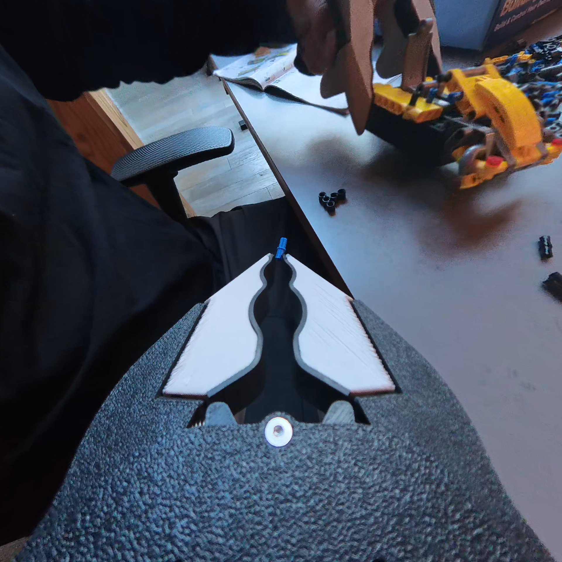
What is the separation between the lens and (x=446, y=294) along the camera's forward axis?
0.159 metres

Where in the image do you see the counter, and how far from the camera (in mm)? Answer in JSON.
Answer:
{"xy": [426, 304], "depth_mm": 159}

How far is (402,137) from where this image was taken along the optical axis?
19.8 cm

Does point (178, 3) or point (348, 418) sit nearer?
point (348, 418)

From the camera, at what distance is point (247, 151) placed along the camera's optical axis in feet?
5.356

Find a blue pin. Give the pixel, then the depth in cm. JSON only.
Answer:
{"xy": [280, 248], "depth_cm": 15.3}

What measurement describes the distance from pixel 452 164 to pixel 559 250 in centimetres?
10.9

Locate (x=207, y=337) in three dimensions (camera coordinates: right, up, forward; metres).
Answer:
(-0.025, -0.019, 0.080)

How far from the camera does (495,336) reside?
14.0cm

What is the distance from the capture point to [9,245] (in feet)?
0.466

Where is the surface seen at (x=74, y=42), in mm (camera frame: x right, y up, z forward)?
(-215, 249, 246)

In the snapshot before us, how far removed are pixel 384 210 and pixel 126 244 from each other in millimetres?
235

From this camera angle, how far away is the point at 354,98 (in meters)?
0.201

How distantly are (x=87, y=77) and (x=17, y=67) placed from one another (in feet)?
0.291

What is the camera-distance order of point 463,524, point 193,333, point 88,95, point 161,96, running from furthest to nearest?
point 161,96, point 88,95, point 193,333, point 463,524

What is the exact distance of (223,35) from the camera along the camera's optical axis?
27.5cm

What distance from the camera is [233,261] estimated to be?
332 millimetres

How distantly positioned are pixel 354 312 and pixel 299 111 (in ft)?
1.154

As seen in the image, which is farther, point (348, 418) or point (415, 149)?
point (415, 149)
